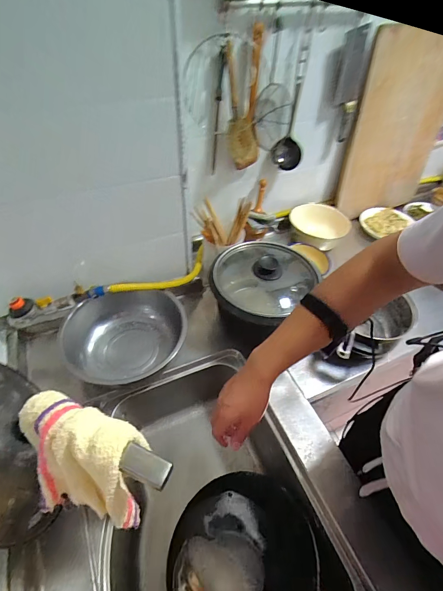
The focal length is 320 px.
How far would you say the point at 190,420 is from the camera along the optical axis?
34.30 inches

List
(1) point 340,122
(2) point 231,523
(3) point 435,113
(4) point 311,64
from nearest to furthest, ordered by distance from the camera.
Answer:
(2) point 231,523
(4) point 311,64
(1) point 340,122
(3) point 435,113

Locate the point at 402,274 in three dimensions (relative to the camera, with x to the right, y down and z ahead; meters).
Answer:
(0.240, -0.027, 0.426)

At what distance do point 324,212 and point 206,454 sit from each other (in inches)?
34.11

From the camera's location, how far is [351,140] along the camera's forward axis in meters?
0.98

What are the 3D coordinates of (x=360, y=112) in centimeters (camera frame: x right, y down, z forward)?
(39.5, -51.9, 91.5)

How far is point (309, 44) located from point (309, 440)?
886 millimetres

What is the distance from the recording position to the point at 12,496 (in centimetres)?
48.0

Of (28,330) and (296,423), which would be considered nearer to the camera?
(296,423)

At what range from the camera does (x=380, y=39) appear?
0.78 meters

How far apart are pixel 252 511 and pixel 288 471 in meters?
0.15

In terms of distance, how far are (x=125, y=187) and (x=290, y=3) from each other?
21.60 inches

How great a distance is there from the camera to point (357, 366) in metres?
0.78

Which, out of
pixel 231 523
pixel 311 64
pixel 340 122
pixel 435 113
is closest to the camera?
pixel 231 523

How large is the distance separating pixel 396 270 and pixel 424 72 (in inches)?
32.27

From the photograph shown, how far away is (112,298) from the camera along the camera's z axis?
2.697 feet

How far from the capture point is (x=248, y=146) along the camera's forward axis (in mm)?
822

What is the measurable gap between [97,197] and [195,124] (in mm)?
293

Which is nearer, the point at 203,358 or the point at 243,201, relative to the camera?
the point at 203,358

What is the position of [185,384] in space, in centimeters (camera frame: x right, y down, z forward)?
(-9.1, 22.2, 80.6)

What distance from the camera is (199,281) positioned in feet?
3.02

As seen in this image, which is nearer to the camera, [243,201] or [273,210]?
[243,201]

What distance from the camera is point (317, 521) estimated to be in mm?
605
